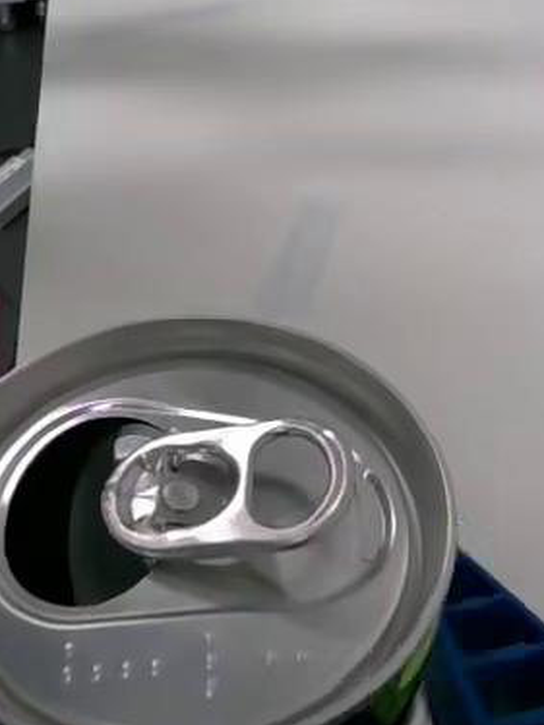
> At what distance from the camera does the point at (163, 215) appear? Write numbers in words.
three hundred eleven millimetres
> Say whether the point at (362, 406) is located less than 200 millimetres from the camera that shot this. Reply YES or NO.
YES
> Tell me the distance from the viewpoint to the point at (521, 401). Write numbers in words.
two hundred thirty millimetres
